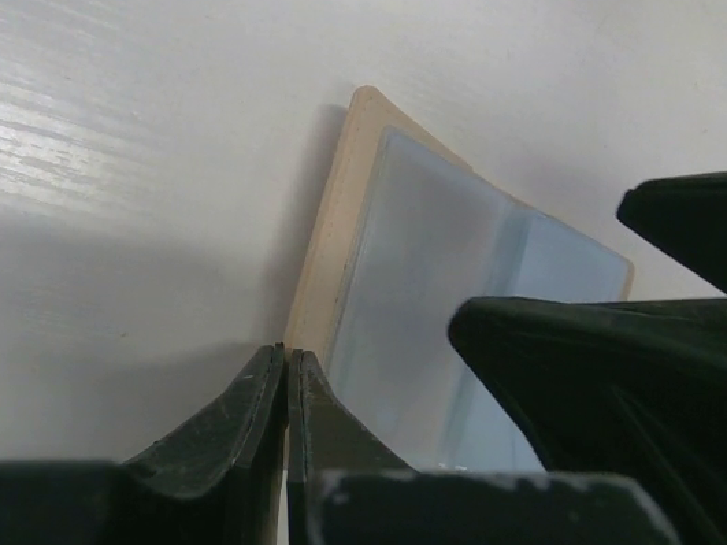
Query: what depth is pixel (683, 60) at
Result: 27.5 cm.
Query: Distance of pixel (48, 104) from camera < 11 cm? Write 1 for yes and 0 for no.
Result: 0
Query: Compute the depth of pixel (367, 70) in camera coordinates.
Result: 18.3 cm.
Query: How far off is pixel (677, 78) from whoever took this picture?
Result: 27.3 cm.
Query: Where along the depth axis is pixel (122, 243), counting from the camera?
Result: 14.6 cm.
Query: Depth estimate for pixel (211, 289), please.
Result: 16.0 cm.
